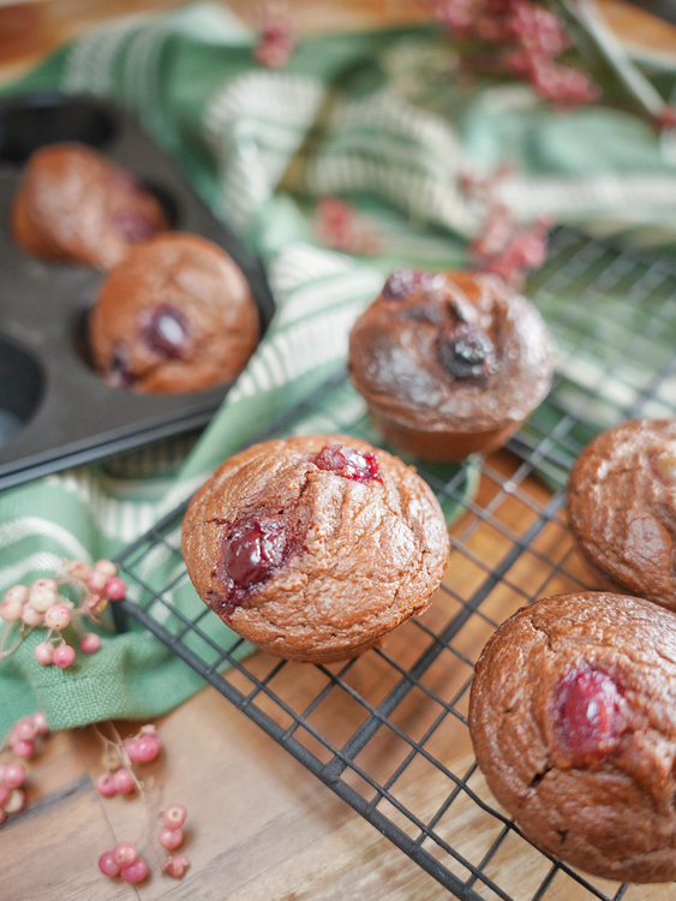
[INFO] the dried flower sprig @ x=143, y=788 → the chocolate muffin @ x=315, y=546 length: 0.085 metres
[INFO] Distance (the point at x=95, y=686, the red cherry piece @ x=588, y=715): 0.135 metres
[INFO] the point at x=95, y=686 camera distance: 0.297 metres
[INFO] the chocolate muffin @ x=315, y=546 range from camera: 0.282 metres
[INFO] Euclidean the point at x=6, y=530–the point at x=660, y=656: 0.195 metres
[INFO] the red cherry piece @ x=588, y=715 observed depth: 0.259 metres
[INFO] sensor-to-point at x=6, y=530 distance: 0.325 metres
